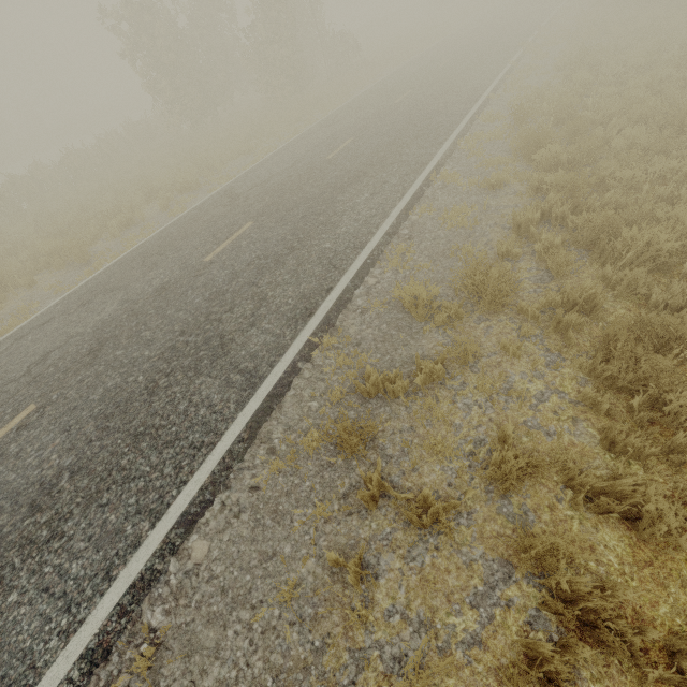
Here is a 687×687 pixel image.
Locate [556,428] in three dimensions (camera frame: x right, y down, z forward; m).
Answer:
(2.26, 0.90, 3.64)

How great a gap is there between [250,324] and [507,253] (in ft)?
14.7

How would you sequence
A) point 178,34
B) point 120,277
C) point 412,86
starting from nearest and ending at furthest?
point 120,277
point 412,86
point 178,34

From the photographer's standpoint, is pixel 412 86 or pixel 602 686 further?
pixel 412 86

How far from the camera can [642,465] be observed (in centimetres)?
332

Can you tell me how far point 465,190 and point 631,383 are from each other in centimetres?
574

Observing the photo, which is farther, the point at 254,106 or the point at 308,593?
the point at 254,106

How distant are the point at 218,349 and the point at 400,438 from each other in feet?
10.6

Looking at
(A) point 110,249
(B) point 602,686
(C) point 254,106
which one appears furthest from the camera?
(C) point 254,106

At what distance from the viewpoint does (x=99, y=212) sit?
13.3 meters

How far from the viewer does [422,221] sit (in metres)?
7.32

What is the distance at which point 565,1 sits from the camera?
24.5m

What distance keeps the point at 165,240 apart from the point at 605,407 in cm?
1022

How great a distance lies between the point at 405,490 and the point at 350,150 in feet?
35.5

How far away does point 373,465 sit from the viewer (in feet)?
12.4

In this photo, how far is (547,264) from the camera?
17.0ft

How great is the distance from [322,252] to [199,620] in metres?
5.87

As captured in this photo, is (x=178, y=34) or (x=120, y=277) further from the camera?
(x=178, y=34)

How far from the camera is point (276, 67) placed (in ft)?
63.4
